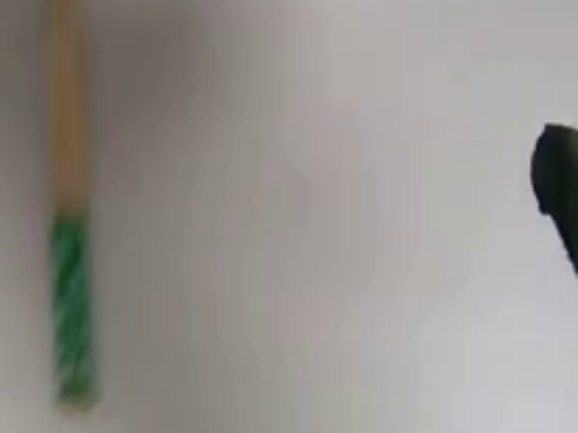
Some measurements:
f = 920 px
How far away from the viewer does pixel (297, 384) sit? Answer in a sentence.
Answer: From the viewpoint of this photo, pixel (297, 384) is 13.7 in away.
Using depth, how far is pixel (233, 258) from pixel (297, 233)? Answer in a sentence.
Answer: The direct distance between pixel (233, 258) and pixel (297, 233) works out to 1.0 in.
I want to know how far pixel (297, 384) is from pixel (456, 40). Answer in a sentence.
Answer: A straight line from pixel (297, 384) to pixel (456, 40) would be 5.7 in long.
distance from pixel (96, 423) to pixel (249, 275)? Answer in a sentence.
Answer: The distance from pixel (96, 423) to pixel (249, 275) is 3.2 in.
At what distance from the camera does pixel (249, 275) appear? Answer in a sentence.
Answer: The distance from the camera to pixel (249, 275) is 13.9 in.
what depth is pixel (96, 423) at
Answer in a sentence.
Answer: Pixel (96, 423) sits 13.5 in from the camera.
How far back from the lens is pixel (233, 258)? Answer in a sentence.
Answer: The camera's distance to pixel (233, 258) comes out to 13.9 in.
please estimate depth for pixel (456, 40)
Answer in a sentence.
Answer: The distance from the camera to pixel (456, 40) is 14.5 in.
